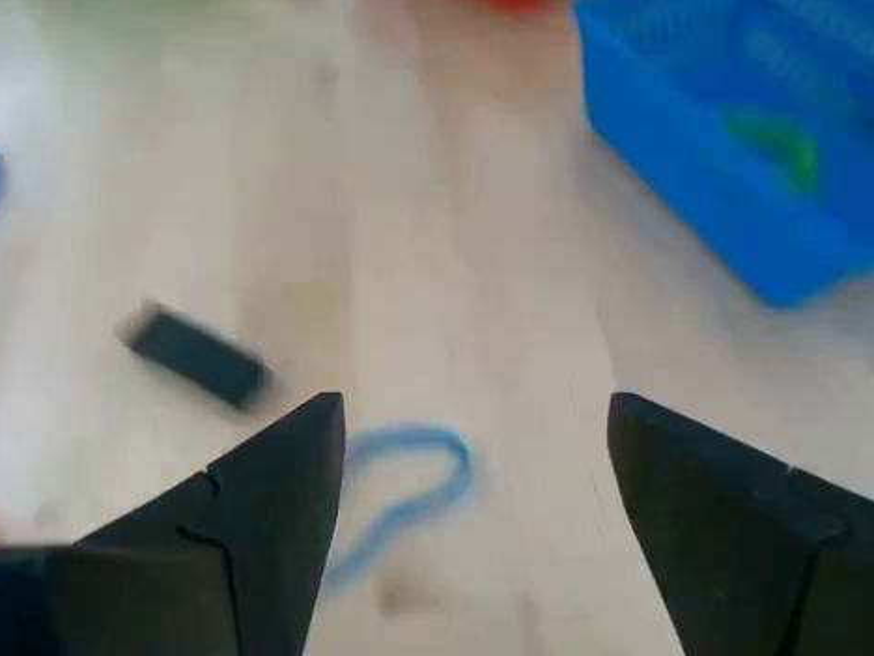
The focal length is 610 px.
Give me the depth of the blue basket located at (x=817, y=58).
In this image, the depth of the blue basket is roughly 271mm.

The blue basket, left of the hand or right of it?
The lateral correction needed for the blue basket is to the right.

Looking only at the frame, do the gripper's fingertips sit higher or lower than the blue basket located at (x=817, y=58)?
The gripper's fingertips are lower in the frame.

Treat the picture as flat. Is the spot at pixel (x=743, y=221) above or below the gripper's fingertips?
The spot at pixel (x=743, y=221) appears above the gripper's fingertips in the picture.

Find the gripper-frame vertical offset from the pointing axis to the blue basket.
Viewed through the wrist-mounted camera, the blue basket is displaced vertically from the gripper's boresight by 68mm up.

